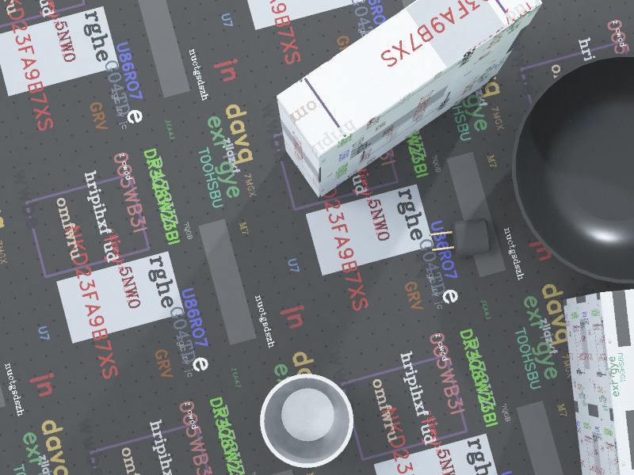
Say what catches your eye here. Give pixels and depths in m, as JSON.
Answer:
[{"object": "charger", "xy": [468, 237], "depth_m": 1.237}, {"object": "cup", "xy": [307, 420], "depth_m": 1.243}]

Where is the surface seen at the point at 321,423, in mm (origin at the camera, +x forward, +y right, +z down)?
(1243, 4, 154)

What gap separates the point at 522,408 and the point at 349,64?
1.289 ft

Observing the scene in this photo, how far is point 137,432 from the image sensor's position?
1.247 meters

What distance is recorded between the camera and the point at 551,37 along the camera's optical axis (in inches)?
50.03

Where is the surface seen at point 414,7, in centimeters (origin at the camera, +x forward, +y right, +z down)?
(99.3, 6.5, -15.2)

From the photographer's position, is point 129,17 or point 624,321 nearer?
point 624,321

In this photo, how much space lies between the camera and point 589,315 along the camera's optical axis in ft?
3.740

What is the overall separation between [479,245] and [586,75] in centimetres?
16.3

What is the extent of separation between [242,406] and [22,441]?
0.185 m

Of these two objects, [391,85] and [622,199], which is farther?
[622,199]

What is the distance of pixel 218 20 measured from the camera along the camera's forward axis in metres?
1.272

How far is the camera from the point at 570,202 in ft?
4.119

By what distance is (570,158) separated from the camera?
1.259 metres

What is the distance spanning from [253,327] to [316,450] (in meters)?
0.125

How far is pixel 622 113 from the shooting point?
125.7 centimetres

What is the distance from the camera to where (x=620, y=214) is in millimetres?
1256

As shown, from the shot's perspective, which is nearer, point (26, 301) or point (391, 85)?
point (391, 85)
